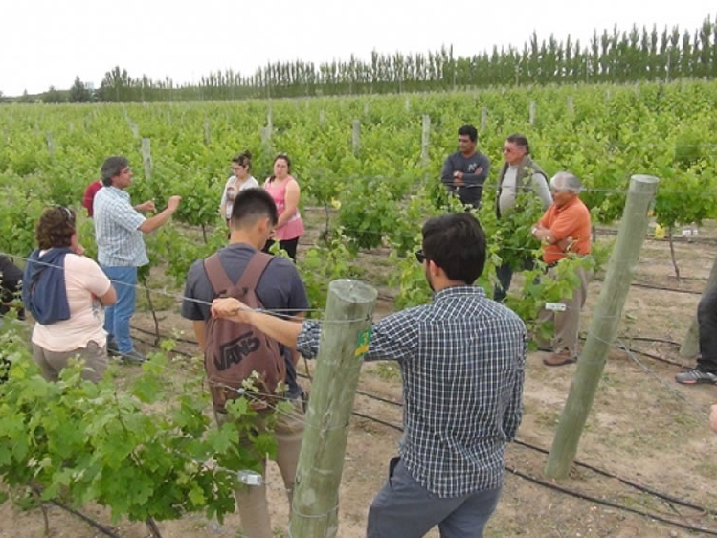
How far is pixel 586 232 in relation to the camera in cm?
534

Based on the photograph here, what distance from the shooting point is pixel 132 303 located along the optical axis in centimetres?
575

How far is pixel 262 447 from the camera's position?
287 cm

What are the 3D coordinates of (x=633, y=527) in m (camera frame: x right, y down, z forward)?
(1.51, 1.43, 3.83)

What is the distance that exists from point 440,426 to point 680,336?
5.10 meters

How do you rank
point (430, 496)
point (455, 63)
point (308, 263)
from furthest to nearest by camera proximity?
point (455, 63) > point (308, 263) > point (430, 496)

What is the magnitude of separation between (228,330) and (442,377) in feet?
3.23

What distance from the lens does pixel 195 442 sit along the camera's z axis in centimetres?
282

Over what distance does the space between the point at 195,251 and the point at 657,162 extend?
212 inches

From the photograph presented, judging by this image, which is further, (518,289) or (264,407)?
(518,289)

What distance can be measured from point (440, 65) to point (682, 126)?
2989 centimetres

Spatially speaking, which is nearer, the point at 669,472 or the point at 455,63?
the point at 669,472

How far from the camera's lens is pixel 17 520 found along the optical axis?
12.9 ft

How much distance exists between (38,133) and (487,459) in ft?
78.6

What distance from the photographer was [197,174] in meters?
8.71

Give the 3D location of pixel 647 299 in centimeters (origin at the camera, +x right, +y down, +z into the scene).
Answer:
(310, 32, 745)

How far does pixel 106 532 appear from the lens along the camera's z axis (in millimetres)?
3763

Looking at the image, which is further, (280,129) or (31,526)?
(280,129)

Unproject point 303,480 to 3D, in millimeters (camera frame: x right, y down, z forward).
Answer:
(-181, 698, 2232)

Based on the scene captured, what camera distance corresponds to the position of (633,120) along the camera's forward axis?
694 inches

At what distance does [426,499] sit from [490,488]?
9.2 inches

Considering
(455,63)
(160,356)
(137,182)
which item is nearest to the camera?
(160,356)

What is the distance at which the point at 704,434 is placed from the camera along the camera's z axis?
483cm
